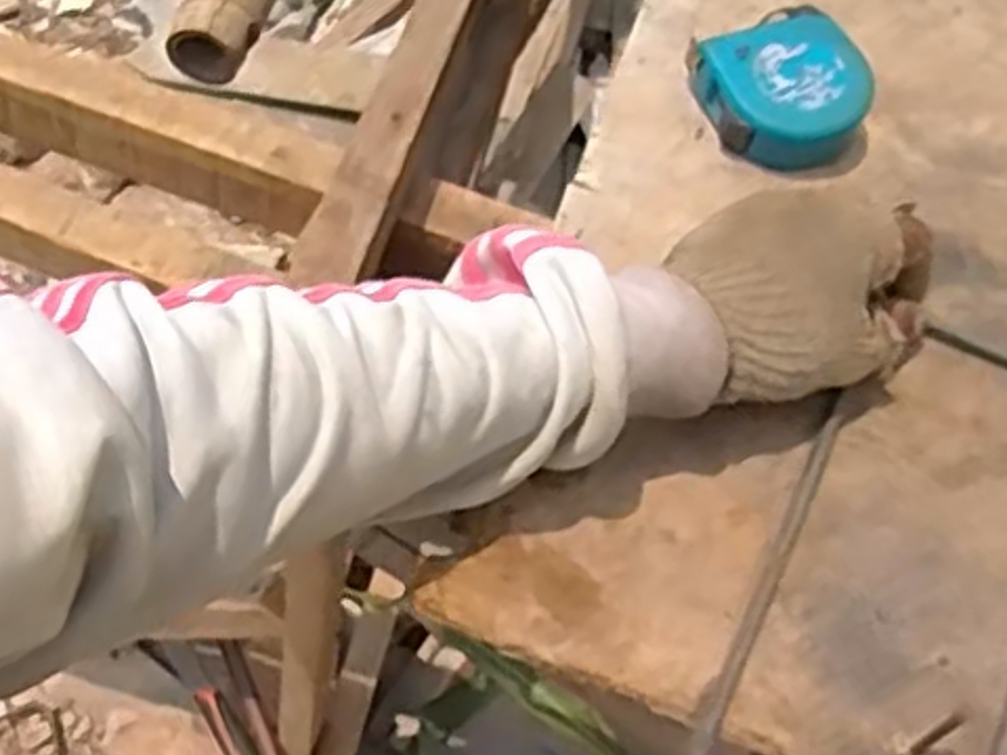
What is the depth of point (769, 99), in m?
0.604
